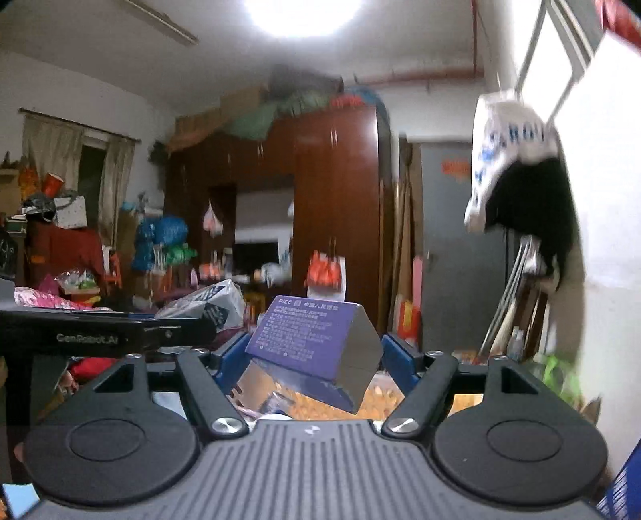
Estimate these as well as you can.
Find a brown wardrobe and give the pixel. (333, 208)
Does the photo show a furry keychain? no
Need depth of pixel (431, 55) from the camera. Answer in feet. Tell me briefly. Maybe 7.6 ft.
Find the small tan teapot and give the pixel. This image doesn't seem to have a small tan teapot in it.
